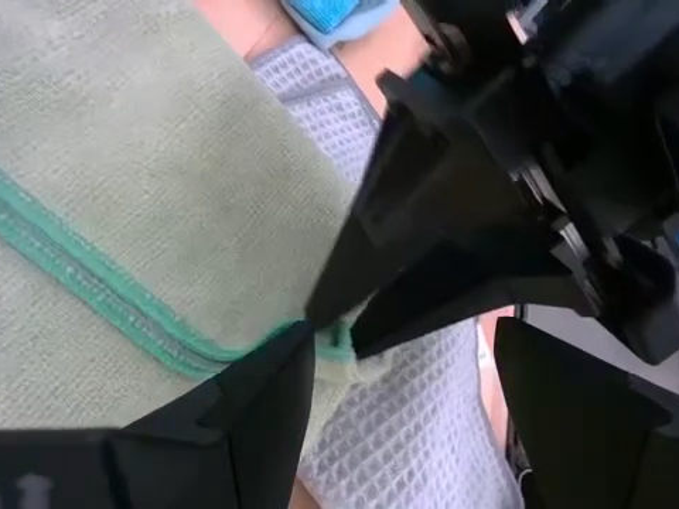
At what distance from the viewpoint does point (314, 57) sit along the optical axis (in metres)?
0.275

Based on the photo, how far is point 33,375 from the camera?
0.445ft

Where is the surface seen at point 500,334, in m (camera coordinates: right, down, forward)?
(0.036, 0.018, 0.102)

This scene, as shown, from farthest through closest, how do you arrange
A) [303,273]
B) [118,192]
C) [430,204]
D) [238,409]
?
[303,273]
[118,192]
[430,204]
[238,409]

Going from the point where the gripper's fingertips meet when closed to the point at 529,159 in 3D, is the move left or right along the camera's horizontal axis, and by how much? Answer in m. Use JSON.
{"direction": "right", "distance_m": 0.037}

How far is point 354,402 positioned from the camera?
21.6 centimetres

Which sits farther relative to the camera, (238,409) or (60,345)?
(60,345)

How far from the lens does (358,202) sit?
0.156 meters

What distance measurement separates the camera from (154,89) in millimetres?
193

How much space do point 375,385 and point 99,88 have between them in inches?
6.91

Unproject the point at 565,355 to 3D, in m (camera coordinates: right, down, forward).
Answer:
(0.041, 0.018, 0.080)

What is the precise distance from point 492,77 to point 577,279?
7.0 cm

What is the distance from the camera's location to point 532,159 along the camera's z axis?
124 millimetres

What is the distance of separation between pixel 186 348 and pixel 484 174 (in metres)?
0.119

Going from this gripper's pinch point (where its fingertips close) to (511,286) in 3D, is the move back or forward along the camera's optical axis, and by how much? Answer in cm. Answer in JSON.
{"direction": "forward", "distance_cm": 4.3}

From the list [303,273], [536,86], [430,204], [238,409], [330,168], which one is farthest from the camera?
[330,168]

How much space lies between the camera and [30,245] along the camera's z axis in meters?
0.145

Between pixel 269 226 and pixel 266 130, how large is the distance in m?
0.052

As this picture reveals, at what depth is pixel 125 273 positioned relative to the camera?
0.162m

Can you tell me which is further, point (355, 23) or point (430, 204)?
point (355, 23)

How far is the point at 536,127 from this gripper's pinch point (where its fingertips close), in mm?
67

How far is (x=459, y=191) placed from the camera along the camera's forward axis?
0.426 feet

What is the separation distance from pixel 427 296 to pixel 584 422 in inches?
3.82

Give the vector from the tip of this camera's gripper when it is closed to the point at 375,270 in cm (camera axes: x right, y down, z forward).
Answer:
(-0.3, -1.5, 4.3)

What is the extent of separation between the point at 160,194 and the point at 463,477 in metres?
0.215

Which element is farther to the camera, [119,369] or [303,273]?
[303,273]

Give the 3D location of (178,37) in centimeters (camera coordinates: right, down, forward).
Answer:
(-7.2, -9.8, 21.0)
